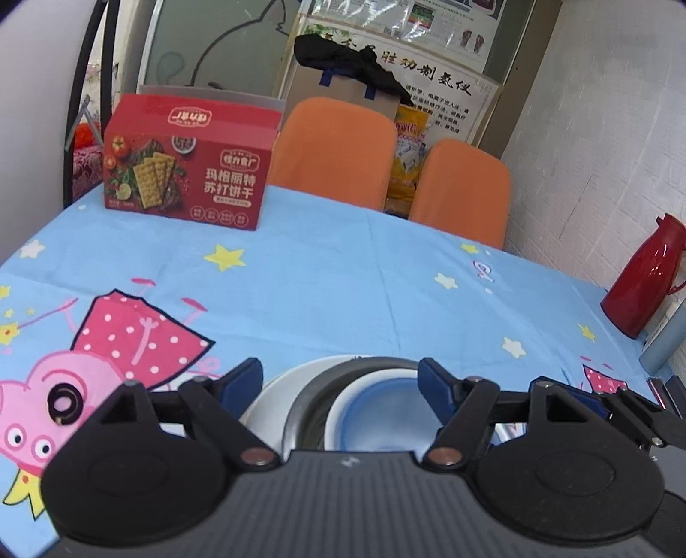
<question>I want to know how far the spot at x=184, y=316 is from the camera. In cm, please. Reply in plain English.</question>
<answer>In camera coordinates, the spot at x=184, y=316 has a depth of 25.0cm.</answer>
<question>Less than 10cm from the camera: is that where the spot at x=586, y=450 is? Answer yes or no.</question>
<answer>Yes.</answer>
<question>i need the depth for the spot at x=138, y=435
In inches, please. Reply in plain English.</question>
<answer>The spot at x=138, y=435 lies at roughly 2.2in from the camera.</answer>
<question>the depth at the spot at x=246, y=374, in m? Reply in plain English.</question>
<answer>Seen from the camera, the spot at x=246, y=374 lies at a depth of 0.118m.</answer>
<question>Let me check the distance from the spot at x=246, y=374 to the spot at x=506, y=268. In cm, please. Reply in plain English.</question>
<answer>The spot at x=246, y=374 and the spot at x=506, y=268 sit about 55.4cm from each other.</answer>
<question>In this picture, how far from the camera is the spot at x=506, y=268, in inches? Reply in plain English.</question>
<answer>From where the picture was taken, the spot at x=506, y=268 is about 21.9in away.</answer>
